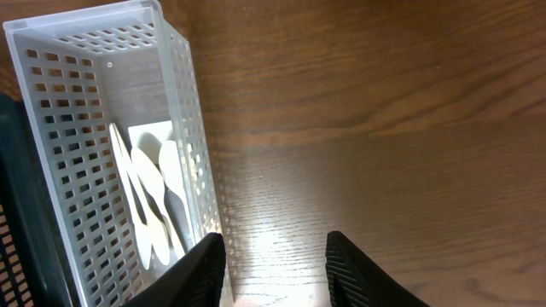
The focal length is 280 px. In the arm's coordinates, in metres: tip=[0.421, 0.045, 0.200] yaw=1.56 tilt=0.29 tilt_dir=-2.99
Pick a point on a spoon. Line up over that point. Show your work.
Spoon: pixel (150, 177)
Going straight down, the gripper lands at: (280, 156)
Gap right in the picture ≈ -0.142 m
Gap up in the picture ≈ -0.025 m
Picture right, in the arm's axes = (cos(yaw), sin(yaw)) = (cos(1.56), sin(1.56)) = (0.011, 1.000)
Picture up, in the arm's axes = (-sin(yaw), cos(yaw)) = (-1.000, 0.011)
Move = gap right × picture right + gap up × picture up = -0.142 × (0.011, 1.000) + (-0.025) × (-1.000, 0.011) = (0.023, -0.142) m
Goal = tip + move = (0.421, 0.045) + (0.023, -0.142) = (0.444, -0.097) m
Distance to move = √(0.023² + (-0.142)²) = 0.144 m
Lined up already (within 0.02 m)? 0.144 ≥ 0.02, so no
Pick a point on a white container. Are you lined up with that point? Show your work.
White container: pixel (101, 56)
Going straight down, the gripper lands at: (280, 156)
Gap right in the picture ≈ -0.191 m
Gap up in the picture ≈ 0.105 m
Picture right, in the arm's axes = (cos(yaw), sin(yaw)) = (cos(1.56), sin(1.56)) = (0.011, 1.000)
Picture up, in the arm's axes = (-sin(yaw), cos(yaw)) = (-1.000, 0.011)
Move = gap right × picture right + gap up × picture up = -0.191 × (0.011, 1.000) + 0.105 × (-1.000, 0.011) = (-0.107, -0.190) m
Goal = tip + move = (0.421, 0.045) + (-0.107, -0.190) = (0.314, -0.145) m
Distance to move = √((-0.107)² + (-0.190)²) = 0.218 m
Lined up (within 0.02 m)? 0.218 ≥ 0.02, so no
